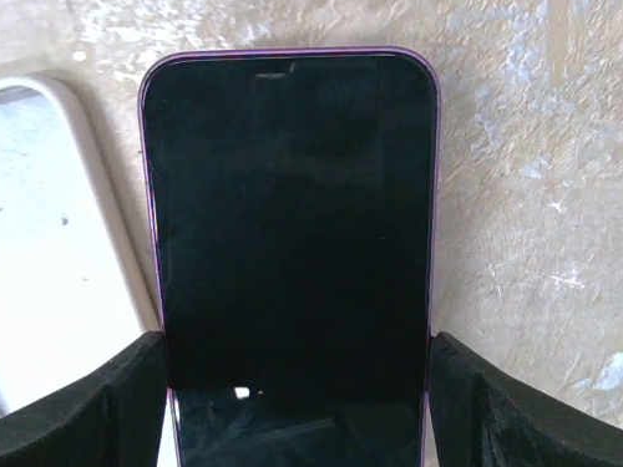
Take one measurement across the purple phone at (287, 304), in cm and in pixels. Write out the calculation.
Real size ~ 6.9 cm
Edges: (161, 304), (429, 304)
Size in pixels = 429 - 161 = 268 px
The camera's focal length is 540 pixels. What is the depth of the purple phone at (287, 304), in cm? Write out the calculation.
Depth = focal length * real size / size in pixels = 540 * 6.9 / 268 = 13.9 cm
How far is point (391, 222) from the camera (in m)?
0.132
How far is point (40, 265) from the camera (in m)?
0.181
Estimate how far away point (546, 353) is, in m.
0.168
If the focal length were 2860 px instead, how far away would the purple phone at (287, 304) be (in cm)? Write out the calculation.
Depth = focal length * real size / size in pixels = 2860 * 6.9 / 268 = 73.6 cm
